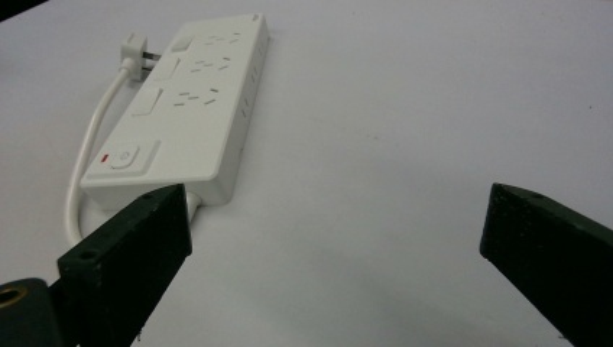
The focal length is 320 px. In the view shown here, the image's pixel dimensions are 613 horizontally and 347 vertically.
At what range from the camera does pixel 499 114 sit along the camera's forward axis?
0.204 metres

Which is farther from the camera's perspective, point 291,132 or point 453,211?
point 291,132

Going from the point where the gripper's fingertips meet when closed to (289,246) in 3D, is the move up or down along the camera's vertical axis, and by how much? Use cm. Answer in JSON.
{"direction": "down", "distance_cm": 3.2}

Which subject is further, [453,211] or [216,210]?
[216,210]

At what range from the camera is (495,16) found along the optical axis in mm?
289

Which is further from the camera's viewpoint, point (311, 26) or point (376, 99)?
point (311, 26)

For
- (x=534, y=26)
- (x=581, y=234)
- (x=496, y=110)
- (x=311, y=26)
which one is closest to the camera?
(x=581, y=234)

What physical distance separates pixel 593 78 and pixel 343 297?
229 millimetres

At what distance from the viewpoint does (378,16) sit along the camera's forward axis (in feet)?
1.058

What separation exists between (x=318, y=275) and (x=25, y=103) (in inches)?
13.35

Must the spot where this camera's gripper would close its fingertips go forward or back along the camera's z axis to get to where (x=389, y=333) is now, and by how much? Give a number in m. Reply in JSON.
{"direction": "forward", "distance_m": 0.018}

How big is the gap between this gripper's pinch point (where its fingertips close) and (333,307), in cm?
6.1

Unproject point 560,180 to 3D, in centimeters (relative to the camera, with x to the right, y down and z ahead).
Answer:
(13.6, 0.4, 16.6)

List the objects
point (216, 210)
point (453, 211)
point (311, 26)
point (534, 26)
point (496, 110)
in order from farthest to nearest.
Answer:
point (311, 26)
point (534, 26)
point (496, 110)
point (216, 210)
point (453, 211)

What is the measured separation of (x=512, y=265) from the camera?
8.2 centimetres

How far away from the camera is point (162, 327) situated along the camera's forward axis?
0.145 meters

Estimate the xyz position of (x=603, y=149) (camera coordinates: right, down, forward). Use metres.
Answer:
(0.167, -0.013, 0.175)

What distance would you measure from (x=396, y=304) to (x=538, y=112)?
0.526 ft

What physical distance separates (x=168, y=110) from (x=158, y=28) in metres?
0.229

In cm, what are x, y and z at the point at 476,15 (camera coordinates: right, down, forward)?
(16.1, -15.0, 29.5)

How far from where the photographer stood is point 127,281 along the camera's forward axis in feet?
0.214

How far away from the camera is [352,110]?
0.228 m

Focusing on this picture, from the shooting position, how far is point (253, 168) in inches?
8.04

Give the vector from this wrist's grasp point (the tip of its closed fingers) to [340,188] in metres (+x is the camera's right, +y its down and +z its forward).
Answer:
(0.011, 0.002, 0.071)

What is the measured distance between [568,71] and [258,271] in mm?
254

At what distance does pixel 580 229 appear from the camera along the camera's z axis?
6.5 centimetres

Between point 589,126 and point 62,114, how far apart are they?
401 millimetres
